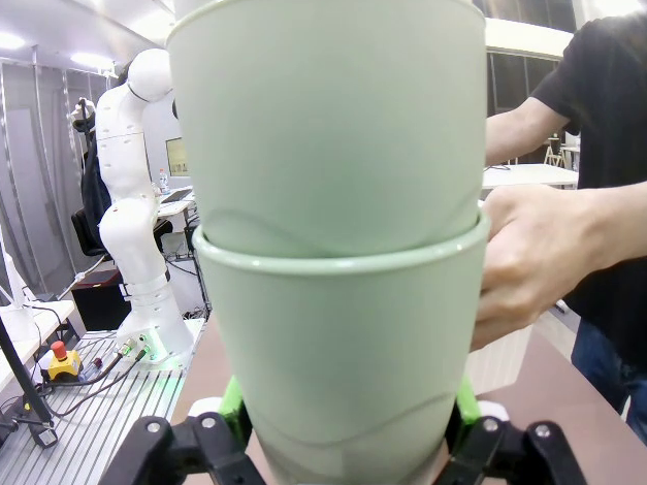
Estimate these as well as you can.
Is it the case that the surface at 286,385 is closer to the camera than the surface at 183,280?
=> yep
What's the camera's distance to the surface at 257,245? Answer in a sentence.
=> The camera is 7.0 cm from the surface at 257,245.
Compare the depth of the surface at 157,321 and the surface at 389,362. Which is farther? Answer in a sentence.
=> My answer is the surface at 157,321.
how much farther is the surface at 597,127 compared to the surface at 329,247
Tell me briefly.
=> 39.8 cm more distance.
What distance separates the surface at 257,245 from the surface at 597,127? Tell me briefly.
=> Somewhere around 63.2 cm.
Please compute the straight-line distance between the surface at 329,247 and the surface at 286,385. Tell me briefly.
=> Just about 3.5 cm.
